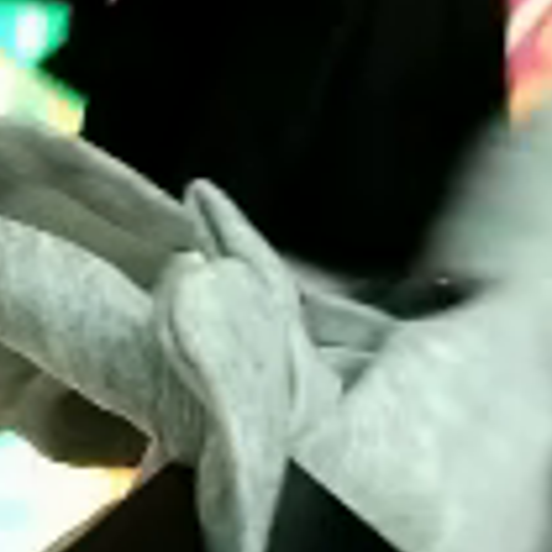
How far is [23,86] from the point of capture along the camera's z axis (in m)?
0.461

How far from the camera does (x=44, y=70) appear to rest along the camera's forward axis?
462 millimetres

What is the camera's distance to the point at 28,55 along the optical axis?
46.4 centimetres

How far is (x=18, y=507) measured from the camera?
427mm
